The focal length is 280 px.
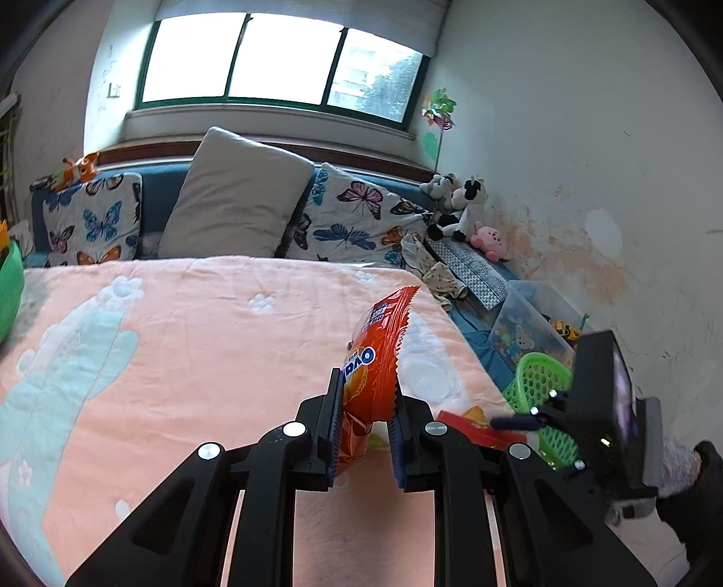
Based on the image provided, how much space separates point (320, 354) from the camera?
0.36m

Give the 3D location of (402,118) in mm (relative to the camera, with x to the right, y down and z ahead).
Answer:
(327, -1462, 1787)

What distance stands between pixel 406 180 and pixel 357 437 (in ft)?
5.26

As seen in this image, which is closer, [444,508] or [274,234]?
[444,508]

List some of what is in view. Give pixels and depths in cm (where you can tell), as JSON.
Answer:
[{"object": "orange-red snack wrapper", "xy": [375, 361], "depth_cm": 10.2}, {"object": "clear toy bin", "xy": [529, 325]}, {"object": "grey pillow", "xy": [235, 199], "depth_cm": 92.4}, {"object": "basket", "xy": [538, 384], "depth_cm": 49.0}]

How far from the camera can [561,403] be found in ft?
0.67

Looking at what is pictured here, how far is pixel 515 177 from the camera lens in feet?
3.56

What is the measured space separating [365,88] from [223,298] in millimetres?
1976

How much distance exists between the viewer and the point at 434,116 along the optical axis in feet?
3.88

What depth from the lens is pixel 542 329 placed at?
30.04 inches

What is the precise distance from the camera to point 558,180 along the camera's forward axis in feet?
2.87

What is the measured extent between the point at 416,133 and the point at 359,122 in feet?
1.44

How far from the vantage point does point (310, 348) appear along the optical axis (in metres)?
0.37

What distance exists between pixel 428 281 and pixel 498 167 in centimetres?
74.4

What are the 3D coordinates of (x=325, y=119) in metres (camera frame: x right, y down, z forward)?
(-0.233, -1.242, 1.527)

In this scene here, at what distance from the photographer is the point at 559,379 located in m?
0.47

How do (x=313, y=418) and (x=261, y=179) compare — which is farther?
(x=261, y=179)
